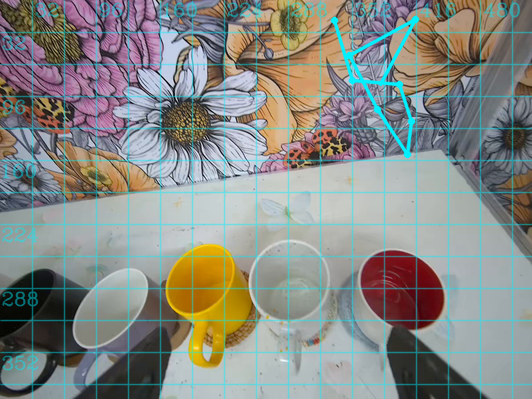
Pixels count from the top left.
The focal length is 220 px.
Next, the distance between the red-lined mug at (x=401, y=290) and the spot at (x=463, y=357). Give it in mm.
87
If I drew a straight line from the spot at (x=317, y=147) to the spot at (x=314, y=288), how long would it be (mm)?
302
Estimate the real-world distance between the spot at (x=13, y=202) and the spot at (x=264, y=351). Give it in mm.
796
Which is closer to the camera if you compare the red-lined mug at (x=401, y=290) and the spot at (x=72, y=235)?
red-lined mug at (x=401, y=290)
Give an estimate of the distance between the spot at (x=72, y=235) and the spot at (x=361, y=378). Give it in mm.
610
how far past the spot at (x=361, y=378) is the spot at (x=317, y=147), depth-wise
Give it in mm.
258
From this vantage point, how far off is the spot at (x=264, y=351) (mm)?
286
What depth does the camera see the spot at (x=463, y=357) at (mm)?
237
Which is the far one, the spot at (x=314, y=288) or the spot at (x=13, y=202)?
spot at (x=13, y=202)
